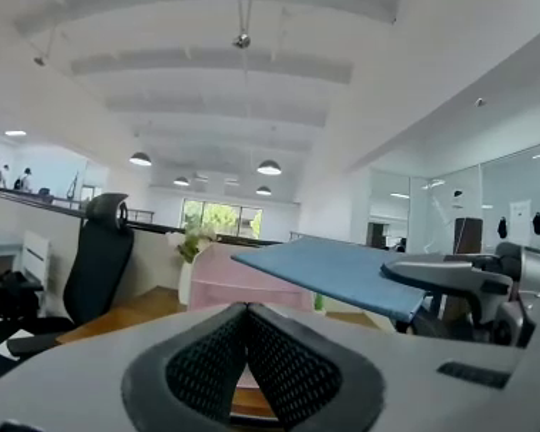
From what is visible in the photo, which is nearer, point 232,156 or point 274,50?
point 274,50

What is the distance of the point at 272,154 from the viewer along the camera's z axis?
582.3 centimetres

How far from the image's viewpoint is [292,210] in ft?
19.954

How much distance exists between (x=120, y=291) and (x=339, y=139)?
3.958 metres

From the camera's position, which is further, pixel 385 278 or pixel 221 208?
pixel 221 208

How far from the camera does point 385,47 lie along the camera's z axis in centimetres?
208.0

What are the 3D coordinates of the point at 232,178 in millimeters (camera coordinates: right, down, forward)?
(-1091, -1096, 6214)

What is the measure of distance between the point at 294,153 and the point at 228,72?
115.86 inches

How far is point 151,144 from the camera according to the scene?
555.9 centimetres

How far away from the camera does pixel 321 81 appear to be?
3353 millimetres

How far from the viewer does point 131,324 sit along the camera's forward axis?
0.565m

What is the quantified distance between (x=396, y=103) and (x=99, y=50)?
15.710 ft

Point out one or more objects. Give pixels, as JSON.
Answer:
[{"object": "notebook", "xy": [342, 270]}]

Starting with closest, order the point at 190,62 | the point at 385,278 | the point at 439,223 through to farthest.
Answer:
1. the point at 385,278
2. the point at 190,62
3. the point at 439,223

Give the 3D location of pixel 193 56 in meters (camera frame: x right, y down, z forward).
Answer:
(-1.280, -2.728, 2.960)

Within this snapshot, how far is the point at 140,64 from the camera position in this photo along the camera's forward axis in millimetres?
2941

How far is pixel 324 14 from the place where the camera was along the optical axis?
2016 mm

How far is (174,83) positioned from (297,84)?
2389mm
